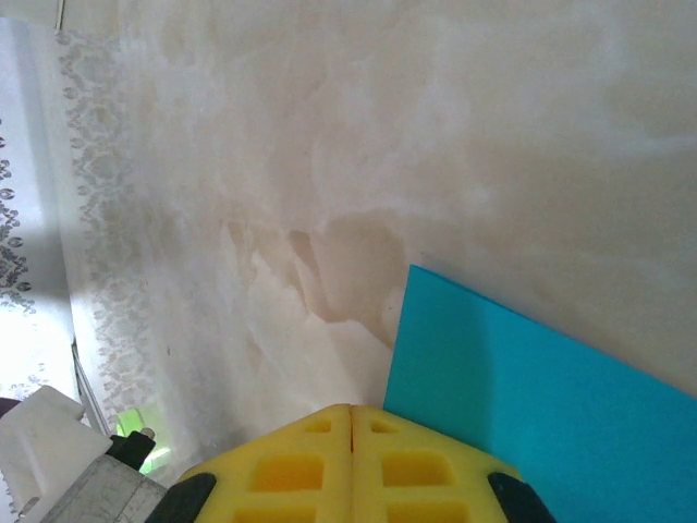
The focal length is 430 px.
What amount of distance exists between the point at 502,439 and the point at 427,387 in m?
0.016

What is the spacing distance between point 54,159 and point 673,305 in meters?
0.539

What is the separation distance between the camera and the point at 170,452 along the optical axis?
0.250 meters

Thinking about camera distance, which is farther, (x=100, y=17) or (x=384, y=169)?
(x=100, y=17)

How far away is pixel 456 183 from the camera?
6.9 centimetres

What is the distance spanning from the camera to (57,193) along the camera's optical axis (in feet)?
1.556

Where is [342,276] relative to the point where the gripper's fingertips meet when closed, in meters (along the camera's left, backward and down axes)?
(0.002, -0.003, -0.033)

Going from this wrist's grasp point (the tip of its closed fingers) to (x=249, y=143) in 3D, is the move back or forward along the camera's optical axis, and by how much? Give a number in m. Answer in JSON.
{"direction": "forward", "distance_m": 0.025}

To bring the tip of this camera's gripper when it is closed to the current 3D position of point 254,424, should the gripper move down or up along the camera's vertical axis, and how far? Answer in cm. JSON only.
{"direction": "down", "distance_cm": 2.0}

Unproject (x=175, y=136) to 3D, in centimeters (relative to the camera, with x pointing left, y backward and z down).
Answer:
(6.6, -16.2, -4.9)

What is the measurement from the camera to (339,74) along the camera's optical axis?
0.086m

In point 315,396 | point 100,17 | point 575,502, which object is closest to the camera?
point 575,502

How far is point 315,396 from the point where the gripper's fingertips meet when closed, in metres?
0.022

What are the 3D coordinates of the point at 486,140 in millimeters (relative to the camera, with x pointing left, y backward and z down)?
(-21, -64, -19)

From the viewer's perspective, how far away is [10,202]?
1.651 feet

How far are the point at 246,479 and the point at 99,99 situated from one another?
261mm

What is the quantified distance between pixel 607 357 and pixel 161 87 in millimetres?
173

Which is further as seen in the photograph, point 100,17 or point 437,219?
point 100,17

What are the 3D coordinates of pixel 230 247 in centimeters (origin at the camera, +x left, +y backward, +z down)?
(3.9, -14.0, -0.6)

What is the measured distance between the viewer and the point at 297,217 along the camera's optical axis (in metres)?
0.106

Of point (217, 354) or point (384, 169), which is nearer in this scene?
point (384, 169)

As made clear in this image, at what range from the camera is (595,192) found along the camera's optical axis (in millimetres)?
53

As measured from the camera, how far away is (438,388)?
7.8 centimetres

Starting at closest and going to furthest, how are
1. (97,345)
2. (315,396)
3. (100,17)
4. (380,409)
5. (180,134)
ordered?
(380,409) → (315,396) → (180,134) → (100,17) → (97,345)

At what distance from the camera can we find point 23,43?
1.543 ft

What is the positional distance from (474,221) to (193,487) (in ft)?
0.188

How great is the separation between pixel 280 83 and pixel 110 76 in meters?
0.169
